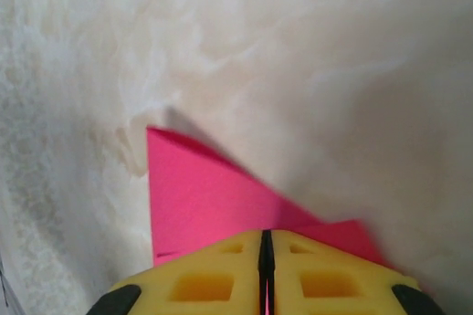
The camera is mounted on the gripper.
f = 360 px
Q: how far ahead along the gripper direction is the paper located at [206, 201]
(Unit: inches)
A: Around 0.7 inches
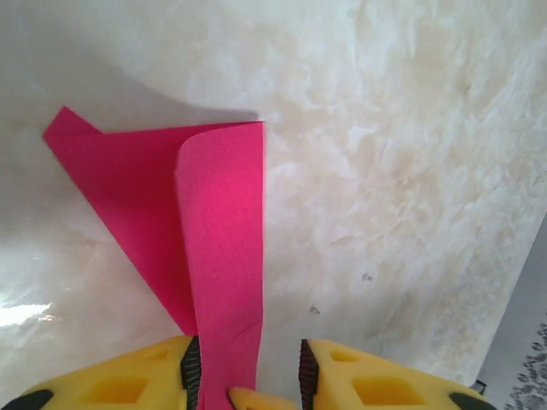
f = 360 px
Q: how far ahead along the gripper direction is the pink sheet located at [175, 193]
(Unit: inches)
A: Around 2.0 inches
